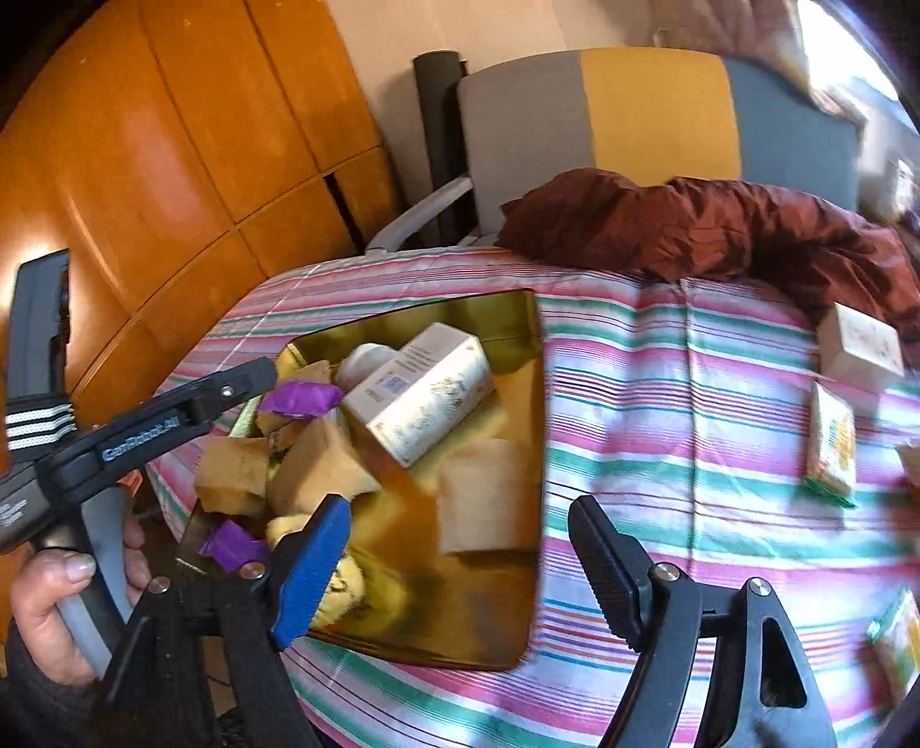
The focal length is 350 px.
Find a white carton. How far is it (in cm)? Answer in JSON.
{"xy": [425, 392], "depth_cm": 23.6}
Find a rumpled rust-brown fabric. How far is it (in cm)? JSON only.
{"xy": [690, 225], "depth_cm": 25.7}
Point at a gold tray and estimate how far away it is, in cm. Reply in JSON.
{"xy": [520, 321], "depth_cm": 30.4}
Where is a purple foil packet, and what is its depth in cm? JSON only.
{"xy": [299, 396], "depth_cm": 25.0}
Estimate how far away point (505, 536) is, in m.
0.163
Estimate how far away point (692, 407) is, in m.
0.222
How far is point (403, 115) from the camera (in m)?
1.035
